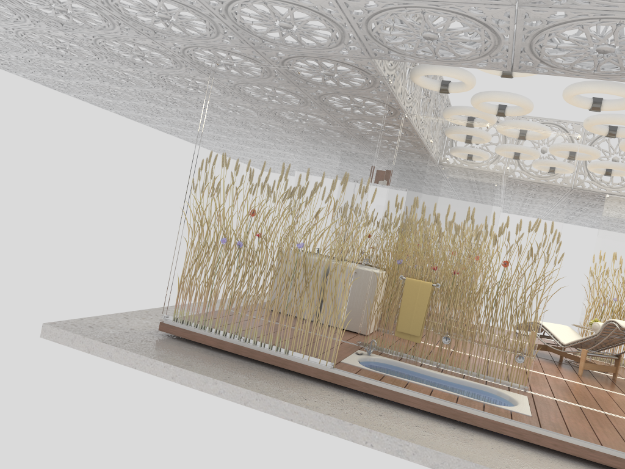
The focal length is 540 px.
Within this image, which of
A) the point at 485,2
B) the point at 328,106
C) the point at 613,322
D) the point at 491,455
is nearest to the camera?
the point at 485,2

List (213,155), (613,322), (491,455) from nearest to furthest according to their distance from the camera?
1. (491,455)
2. (213,155)
3. (613,322)

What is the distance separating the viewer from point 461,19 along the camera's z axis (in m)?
3.71

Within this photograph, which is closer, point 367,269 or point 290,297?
point 290,297

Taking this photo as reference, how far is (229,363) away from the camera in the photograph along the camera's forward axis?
192 inches

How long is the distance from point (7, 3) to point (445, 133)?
469cm

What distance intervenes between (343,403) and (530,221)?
2.66 metres

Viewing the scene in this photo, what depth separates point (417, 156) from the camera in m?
5.86

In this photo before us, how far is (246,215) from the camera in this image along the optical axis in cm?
510

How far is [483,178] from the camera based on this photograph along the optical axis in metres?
5.62

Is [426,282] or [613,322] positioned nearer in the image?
[426,282]

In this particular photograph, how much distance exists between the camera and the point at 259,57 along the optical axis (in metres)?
5.58

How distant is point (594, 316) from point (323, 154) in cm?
607

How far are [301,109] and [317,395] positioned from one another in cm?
253

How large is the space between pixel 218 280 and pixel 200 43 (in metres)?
2.42

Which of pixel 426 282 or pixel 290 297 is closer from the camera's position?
pixel 290 297

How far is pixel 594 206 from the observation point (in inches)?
460

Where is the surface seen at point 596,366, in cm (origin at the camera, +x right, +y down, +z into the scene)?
(367, 170, 699)

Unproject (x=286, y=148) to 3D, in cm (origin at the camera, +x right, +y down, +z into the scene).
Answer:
(-24, -80, 500)

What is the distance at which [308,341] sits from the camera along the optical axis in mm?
4844

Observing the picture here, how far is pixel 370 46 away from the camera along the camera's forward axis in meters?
4.60

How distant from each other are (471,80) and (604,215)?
436cm

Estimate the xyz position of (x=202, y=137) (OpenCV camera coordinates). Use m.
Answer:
(-1.08, -0.95, 5.29)
